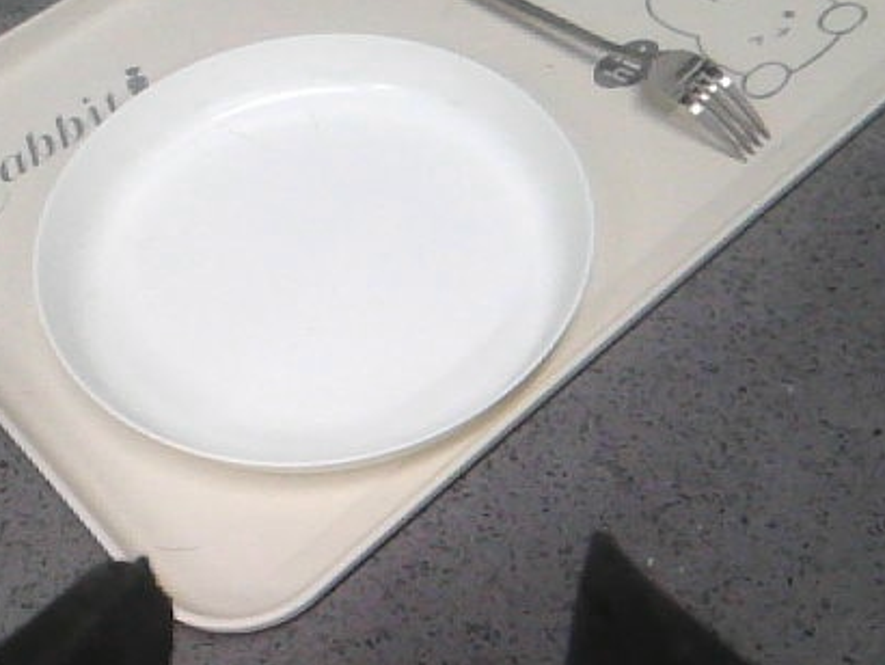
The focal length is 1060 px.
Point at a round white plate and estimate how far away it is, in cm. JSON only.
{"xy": [316, 247], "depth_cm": 36.5}
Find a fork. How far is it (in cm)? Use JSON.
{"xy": [685, 80], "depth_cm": 38.0}
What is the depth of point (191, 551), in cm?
30.9
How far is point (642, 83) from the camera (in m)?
0.40
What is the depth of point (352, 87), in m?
0.40
